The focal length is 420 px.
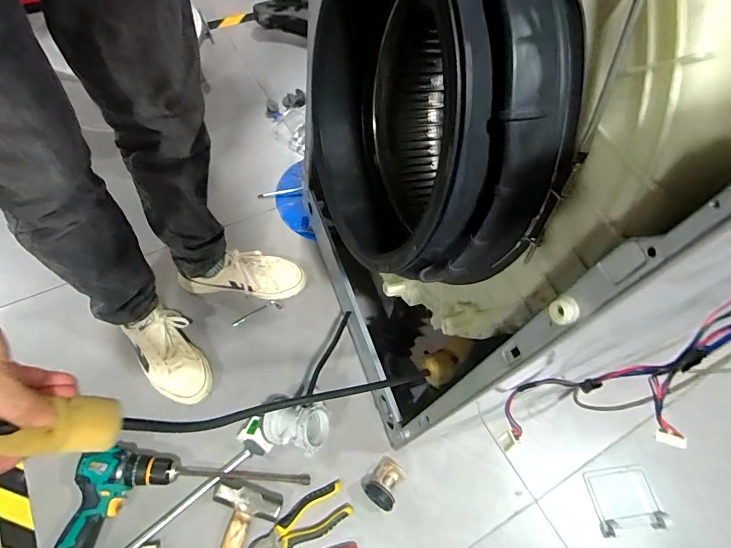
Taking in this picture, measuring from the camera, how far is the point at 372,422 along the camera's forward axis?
80.1 cm

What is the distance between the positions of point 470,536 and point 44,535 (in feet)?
2.314

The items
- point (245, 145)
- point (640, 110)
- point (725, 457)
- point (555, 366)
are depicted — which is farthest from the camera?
point (245, 145)

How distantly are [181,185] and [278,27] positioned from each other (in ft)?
3.291

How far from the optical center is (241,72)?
4.121ft

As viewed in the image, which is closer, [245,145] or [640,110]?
[640,110]

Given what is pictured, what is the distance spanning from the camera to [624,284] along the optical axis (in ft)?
0.788

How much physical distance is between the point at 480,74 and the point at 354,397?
2.114 ft

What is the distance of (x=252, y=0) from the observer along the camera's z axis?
1713 millimetres

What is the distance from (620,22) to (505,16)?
0.075 m

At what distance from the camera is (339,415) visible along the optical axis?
81.2 centimetres

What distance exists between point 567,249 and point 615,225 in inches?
1.89

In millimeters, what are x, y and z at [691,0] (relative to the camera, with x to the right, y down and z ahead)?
(194, -164, 268)

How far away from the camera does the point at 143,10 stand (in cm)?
44.8

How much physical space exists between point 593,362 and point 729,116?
0.228m

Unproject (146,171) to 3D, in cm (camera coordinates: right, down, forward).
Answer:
(-34.6, -16.1, 63.2)

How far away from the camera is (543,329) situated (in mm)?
315

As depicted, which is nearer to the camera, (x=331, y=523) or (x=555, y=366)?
(x=555, y=366)

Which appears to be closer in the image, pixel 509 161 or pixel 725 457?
pixel 509 161

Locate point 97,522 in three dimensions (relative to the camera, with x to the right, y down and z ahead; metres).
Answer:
(-0.425, 0.393, 0.628)

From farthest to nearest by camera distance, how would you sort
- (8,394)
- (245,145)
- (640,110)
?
1. (245,145)
2. (640,110)
3. (8,394)

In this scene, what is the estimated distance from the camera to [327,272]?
0.941 metres

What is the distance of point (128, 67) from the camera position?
0.483 meters
